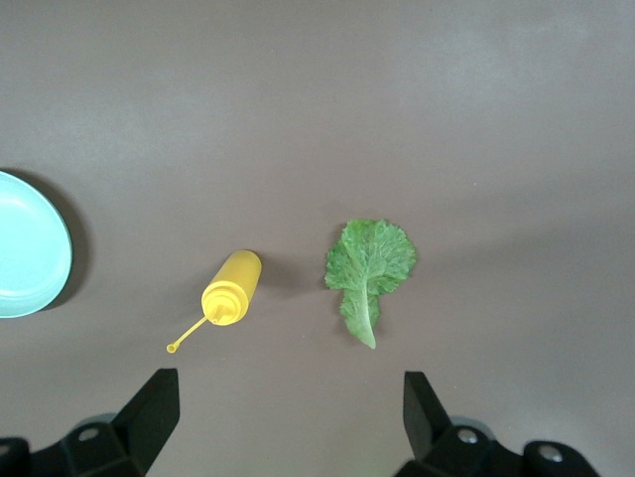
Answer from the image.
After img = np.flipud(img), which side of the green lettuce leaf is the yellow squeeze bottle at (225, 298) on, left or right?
Left
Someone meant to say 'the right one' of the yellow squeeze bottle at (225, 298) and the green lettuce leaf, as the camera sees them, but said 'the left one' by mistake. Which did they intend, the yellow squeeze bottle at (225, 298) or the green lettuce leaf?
The green lettuce leaf
